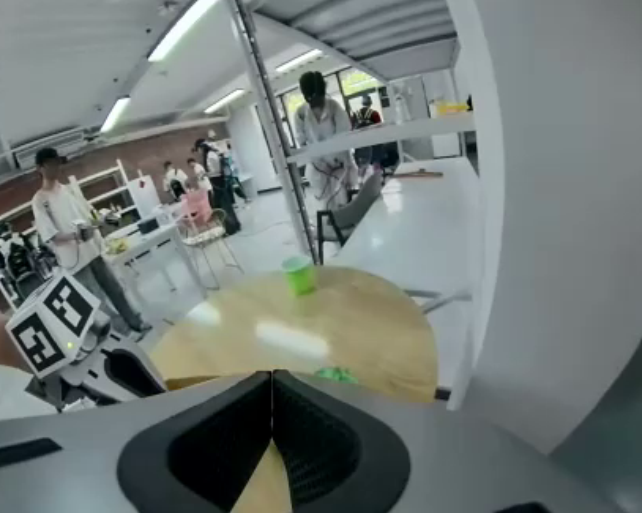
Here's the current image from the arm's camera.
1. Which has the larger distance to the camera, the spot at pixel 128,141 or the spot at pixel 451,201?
the spot at pixel 128,141
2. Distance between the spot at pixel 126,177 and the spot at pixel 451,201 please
5.00 meters
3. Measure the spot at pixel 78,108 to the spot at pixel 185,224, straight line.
2.53 meters
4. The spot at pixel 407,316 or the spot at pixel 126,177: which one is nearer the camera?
the spot at pixel 407,316
